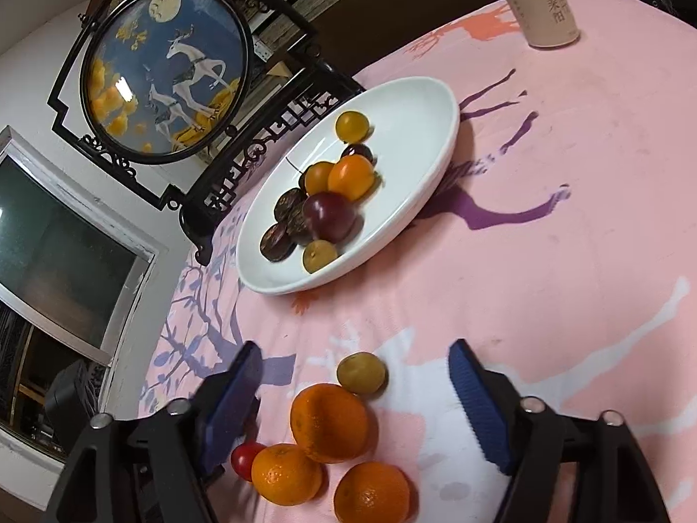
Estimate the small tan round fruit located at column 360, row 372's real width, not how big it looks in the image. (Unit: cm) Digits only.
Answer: 2.7
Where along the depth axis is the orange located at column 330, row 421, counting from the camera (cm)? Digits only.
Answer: 13.3
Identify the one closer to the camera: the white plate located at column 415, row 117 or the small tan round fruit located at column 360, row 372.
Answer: small tan round fruit
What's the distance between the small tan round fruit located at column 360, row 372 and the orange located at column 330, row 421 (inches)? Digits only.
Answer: 1.2
